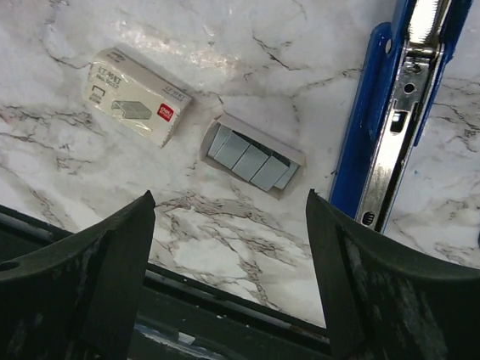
The real-world distance between the stapler at x=394, y=114 and the tiny white staple box at x=136, y=105 is approximately 5.2 inches.
For the staples, the width is 0.5 inches.
Along the camera's viewing axis, the staples are 7.5 inches out.
